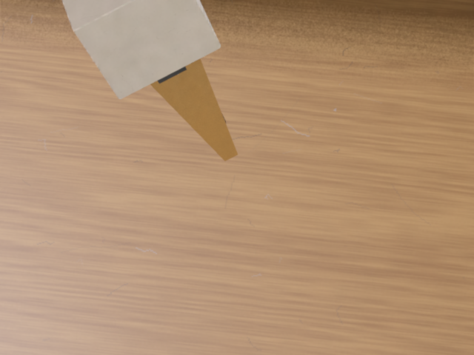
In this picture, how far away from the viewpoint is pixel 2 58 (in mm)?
921

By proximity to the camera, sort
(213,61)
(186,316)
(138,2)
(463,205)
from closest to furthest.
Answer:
(138,2), (186,316), (463,205), (213,61)

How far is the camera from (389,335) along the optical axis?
2.610 ft

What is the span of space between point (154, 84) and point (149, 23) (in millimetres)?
57

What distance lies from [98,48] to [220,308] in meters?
0.28

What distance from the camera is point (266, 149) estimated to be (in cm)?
87.7

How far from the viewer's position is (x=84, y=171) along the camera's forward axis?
0.86 metres

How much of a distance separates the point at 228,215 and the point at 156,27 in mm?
297

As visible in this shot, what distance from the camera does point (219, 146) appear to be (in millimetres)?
668

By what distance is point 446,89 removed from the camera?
910 millimetres

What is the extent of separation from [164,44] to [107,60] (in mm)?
22

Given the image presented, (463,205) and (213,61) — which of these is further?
(213,61)

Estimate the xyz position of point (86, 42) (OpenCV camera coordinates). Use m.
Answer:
(-0.056, -0.050, 0.555)

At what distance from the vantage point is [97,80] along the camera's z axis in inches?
35.83

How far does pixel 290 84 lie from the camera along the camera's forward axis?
0.91 meters

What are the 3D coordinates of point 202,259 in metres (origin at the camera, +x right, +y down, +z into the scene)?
(-0.019, 0.045, 0.826)

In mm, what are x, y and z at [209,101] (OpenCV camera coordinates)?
(-12, -32, 636)

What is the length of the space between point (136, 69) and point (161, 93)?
0.05 m

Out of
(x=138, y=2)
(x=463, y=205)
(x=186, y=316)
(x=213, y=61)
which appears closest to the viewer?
(x=138, y=2)

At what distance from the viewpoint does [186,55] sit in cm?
57.5

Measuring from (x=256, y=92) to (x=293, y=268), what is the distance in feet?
0.44

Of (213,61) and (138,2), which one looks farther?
(213,61)
